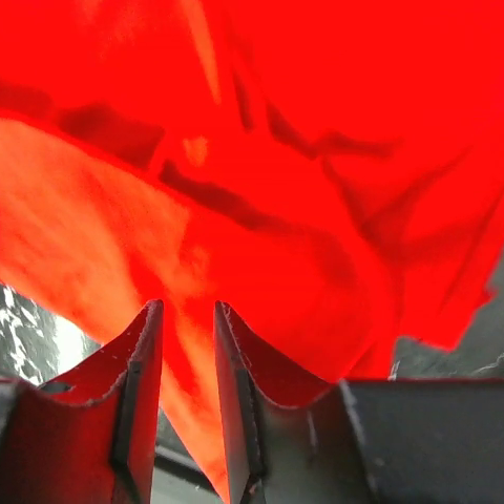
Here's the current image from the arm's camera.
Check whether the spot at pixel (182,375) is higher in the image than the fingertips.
no
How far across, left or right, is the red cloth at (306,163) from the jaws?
5.1 centimeters to the right
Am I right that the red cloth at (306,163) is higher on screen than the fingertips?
yes
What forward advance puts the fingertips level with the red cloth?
6.3 centimeters
